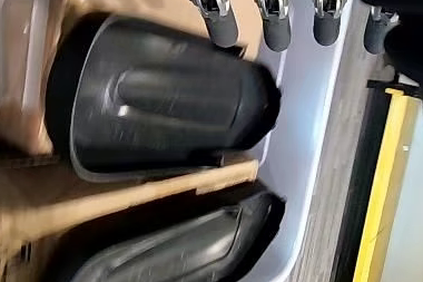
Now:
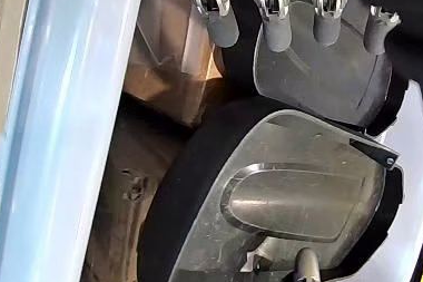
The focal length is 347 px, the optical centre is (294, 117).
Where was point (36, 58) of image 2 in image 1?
out of view
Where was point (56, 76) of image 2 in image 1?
out of view
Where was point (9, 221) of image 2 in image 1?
out of view
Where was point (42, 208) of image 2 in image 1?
out of view
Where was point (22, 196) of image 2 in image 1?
out of view
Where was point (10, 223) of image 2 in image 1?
out of view
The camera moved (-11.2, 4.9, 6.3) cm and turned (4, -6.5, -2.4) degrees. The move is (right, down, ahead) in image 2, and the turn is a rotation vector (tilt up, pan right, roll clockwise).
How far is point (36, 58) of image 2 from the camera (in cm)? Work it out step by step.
Same point in image 1: out of view, so can't triangulate
Depth ≈ 13.9 cm
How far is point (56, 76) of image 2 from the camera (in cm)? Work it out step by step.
Same point in image 1: out of view, so can't triangulate
Depth ≈ 14.0 cm
